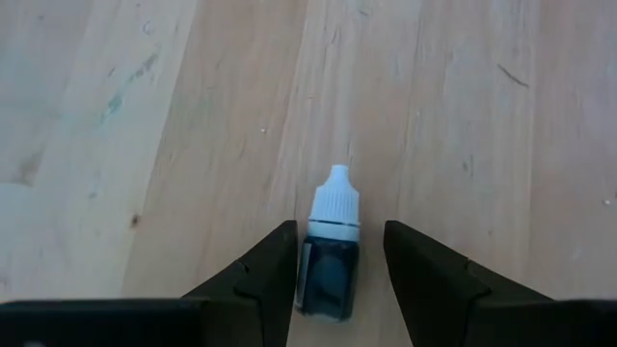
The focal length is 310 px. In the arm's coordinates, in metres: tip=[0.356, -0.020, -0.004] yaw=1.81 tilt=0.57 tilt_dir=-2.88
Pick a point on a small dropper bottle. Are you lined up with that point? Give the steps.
Small dropper bottle: at (328, 265)
Going straight down, the gripper lands at: (340, 231)
Offset right in the image ~ -0.005 m
Offset up in the image ~ -0.011 m
Image right, in the arm's axes = (cos(yaw), sin(yaw)) = (cos(1.81), sin(1.81)) = (-0.237, 0.972)
Image up, in the arm's axes = (-sin(yaw), cos(yaw)) = (-0.972, -0.237)
Move = offset right * image right + offset up * image up = -0.005 * (-0.237, 0.972) + (-0.011) * (-0.972, -0.237) = (0.012, -0.002) m
Target = tip + move = (0.356, -0.020) + (0.012, -0.002) = (0.368, -0.022) m
Distance to move = sqrt(0.012**2 + (-0.002)**2) = 0.012 m
Lined up (within 0.02 m)? 0.012 < 0.02, so yes
